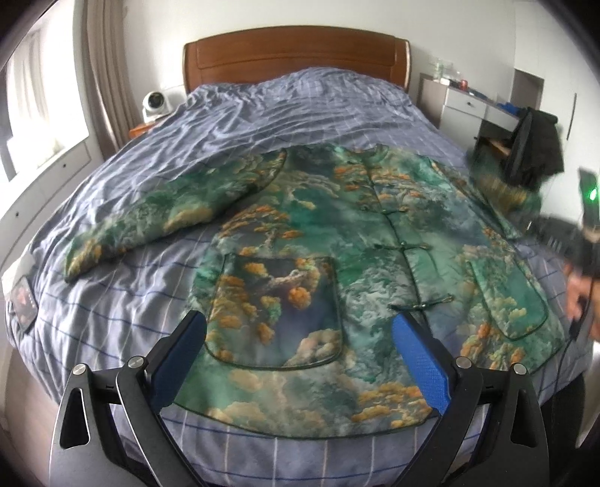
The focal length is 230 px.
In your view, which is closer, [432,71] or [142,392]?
[142,392]

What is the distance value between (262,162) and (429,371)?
49.7 cm

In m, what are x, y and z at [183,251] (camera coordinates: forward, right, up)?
(0.323, -0.175, -0.004)

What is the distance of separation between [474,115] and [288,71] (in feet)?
4.855

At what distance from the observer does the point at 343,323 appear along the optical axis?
0.226 metres

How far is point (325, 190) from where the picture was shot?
41.4 cm

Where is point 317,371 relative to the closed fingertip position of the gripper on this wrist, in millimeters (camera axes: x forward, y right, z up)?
(60, 17, -77)

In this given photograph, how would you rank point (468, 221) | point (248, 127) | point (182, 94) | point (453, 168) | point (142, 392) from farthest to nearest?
point (182, 94) → point (248, 127) → point (453, 168) → point (468, 221) → point (142, 392)

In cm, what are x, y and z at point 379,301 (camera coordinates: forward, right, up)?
(23.8, 8.8, -5.7)

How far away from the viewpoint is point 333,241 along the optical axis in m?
0.311

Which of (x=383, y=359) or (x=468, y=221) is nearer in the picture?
(x=383, y=359)

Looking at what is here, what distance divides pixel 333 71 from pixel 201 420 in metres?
1.733

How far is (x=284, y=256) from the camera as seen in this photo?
0.956 ft

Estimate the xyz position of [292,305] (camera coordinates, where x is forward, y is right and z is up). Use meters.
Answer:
(0.240, -0.006, -0.060)

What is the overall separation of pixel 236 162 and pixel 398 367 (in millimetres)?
491

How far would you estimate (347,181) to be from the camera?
1.464ft

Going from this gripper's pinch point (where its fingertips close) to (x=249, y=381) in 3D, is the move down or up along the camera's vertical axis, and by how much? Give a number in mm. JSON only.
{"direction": "down", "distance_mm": 85}

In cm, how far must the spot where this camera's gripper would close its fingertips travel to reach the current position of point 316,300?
11.8

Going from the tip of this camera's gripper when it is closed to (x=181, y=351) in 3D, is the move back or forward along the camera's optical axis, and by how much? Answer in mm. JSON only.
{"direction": "back", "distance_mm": 49}

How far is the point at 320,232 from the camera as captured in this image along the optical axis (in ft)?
1.069

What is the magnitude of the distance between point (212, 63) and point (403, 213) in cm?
188.8

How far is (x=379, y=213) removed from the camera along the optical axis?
37.2cm

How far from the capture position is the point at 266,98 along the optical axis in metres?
1.200

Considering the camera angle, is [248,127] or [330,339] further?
[248,127]

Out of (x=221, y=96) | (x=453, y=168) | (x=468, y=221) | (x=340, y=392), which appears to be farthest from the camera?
(x=221, y=96)

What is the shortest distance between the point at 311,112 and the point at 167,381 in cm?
114.5

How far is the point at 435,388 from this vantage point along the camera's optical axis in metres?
0.061
